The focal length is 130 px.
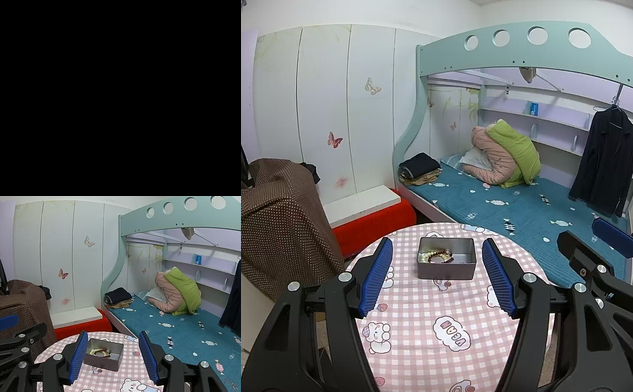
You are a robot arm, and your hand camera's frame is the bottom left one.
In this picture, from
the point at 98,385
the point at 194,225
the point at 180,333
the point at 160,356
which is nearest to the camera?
the point at 160,356

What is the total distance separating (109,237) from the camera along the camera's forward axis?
1560 mm

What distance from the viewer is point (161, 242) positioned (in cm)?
196.8

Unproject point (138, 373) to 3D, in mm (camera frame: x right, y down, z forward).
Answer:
(73, 293, 394)

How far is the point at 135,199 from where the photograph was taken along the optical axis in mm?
1562

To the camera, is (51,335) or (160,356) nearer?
(160,356)

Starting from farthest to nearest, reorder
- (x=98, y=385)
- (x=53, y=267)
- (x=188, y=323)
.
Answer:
(x=53, y=267) > (x=188, y=323) > (x=98, y=385)

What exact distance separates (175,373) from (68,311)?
1672mm

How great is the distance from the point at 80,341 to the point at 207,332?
138.1 cm

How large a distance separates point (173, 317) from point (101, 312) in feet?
3.140

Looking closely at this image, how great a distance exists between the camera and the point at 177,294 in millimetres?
1373

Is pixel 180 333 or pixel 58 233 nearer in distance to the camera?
pixel 180 333

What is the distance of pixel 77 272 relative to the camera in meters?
1.495

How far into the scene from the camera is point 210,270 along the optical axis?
138.6 cm

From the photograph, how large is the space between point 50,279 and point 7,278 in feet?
1.853

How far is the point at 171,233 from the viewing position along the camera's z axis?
1.865 m

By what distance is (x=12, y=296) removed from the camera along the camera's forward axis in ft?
2.483

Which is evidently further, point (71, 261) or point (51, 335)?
point (71, 261)

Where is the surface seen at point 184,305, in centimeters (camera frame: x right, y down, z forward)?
(77.6, 12.7, 136.8)

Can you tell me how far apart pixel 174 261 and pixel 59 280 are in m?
1.730

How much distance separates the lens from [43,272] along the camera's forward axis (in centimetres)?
127.9

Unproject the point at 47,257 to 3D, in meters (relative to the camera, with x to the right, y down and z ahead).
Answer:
(-0.854, -0.443, 1.254)

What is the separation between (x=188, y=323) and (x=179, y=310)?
226 mm
